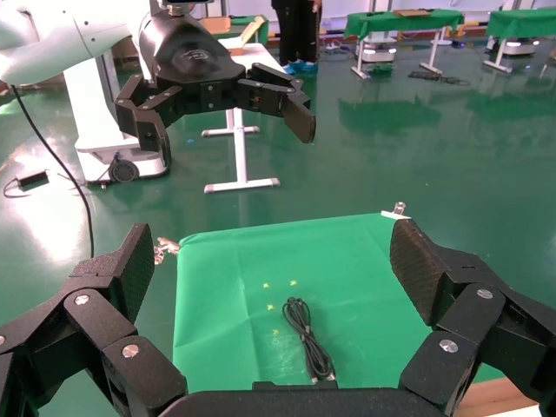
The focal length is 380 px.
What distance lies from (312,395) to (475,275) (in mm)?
71

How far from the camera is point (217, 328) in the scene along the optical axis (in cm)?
70.4

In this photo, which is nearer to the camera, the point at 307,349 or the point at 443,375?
the point at 443,375

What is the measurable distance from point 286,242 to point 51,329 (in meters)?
0.842

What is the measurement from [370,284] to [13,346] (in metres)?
0.790

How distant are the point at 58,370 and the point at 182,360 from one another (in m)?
0.610

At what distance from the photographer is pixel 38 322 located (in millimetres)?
88

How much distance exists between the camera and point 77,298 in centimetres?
9.5

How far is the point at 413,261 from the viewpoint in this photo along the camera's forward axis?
0.444 feet

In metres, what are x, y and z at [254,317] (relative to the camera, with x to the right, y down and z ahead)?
(-0.046, 0.212, 0.731)

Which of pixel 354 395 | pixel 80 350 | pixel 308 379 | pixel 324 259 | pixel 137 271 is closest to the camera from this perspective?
pixel 354 395

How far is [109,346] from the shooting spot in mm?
80

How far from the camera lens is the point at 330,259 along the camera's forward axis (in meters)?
0.882

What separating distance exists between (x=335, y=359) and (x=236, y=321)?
0.194 metres

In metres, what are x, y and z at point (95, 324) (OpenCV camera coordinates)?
(-0.044, 0.028, 0.087)

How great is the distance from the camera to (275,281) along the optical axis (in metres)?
0.815

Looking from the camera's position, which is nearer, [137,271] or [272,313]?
[137,271]

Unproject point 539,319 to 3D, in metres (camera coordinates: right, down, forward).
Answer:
(0.064, 0.027, 0.097)

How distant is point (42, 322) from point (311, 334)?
25.35 inches

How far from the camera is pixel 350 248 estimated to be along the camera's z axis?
0.916 m

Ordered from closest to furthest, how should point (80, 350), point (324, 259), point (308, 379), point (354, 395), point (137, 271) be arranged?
point (354, 395), point (80, 350), point (137, 271), point (308, 379), point (324, 259)

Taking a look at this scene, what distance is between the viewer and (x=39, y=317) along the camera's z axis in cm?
9.0

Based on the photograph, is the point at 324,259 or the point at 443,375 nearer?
the point at 443,375
